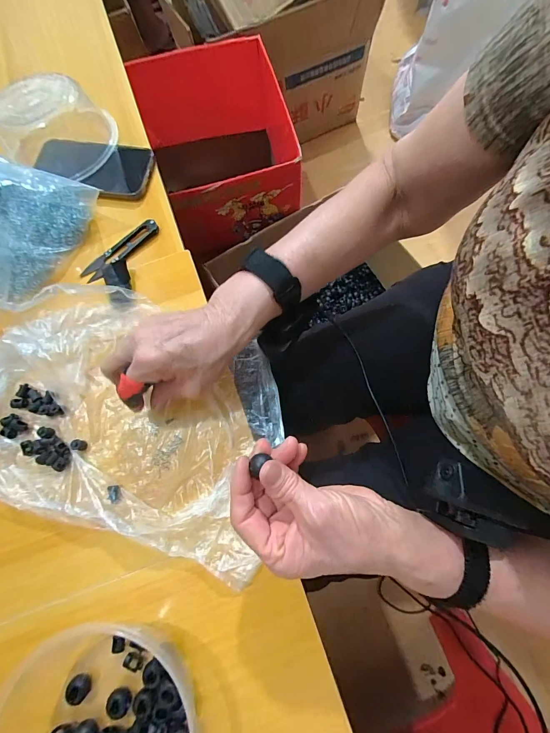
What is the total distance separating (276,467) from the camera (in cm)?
22.2

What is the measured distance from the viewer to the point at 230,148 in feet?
2.922

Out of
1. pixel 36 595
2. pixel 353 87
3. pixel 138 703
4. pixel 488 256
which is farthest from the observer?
pixel 353 87

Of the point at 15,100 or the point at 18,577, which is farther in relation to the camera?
the point at 15,100

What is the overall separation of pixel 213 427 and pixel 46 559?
0.185 meters

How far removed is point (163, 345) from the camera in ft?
0.843

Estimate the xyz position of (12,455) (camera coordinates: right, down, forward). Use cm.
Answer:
(-25.2, 8.5, 31.9)

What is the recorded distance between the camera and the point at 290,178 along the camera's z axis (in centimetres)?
62.9

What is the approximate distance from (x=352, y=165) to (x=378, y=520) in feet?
3.832

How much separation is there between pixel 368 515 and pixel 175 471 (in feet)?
0.596

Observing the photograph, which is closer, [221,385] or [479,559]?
[479,559]

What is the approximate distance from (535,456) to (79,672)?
37.6 centimetres

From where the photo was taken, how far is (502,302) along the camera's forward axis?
19.2 cm

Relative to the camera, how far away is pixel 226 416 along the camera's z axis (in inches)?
12.61

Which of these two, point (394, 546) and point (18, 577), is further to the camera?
point (18, 577)

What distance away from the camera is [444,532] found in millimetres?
226

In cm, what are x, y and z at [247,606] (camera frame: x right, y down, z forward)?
(-2.3, 20.1, 27.9)

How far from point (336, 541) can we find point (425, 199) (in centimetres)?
27.8

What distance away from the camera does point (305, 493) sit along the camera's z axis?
0.703 ft

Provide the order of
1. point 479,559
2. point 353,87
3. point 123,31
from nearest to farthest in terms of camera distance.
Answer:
point 479,559 < point 123,31 < point 353,87

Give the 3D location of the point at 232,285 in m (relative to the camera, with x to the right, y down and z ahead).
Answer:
(-0.036, -0.069, 0.282)

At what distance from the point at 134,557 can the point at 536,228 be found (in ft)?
1.224

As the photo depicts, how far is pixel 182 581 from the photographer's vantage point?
0.936 feet
